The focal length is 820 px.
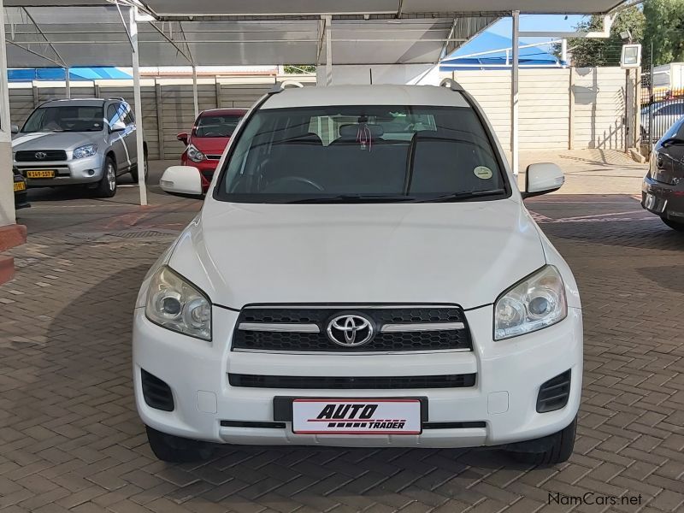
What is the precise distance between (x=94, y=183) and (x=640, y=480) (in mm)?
12927

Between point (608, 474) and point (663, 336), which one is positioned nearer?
point (608, 474)

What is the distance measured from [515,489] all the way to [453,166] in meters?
1.73

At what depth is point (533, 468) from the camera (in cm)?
359

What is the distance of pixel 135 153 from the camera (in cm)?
1684

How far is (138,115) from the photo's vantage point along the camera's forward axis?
1384 cm

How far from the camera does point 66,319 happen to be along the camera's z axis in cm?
638

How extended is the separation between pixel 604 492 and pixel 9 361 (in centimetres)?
379

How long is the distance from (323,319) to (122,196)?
1326cm

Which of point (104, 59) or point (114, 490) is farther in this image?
point (104, 59)

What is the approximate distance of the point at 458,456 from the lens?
12.2 feet

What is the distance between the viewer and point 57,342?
575cm

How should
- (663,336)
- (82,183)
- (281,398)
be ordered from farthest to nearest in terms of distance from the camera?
(82,183) → (663,336) → (281,398)

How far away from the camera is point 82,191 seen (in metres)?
16.3

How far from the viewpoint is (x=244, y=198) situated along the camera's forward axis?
13.7ft

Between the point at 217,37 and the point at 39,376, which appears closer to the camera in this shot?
the point at 39,376

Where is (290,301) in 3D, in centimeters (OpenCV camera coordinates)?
(-19, 17, 304)

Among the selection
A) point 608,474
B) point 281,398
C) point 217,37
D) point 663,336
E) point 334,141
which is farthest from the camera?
point 217,37

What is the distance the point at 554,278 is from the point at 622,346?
95.3 inches

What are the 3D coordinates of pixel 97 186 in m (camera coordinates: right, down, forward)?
(-4.47, -1.27, 14.98)

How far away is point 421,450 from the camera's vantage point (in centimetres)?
382

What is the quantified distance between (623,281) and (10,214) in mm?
6377

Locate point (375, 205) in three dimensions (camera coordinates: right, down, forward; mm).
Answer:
(162, -245, 3947)
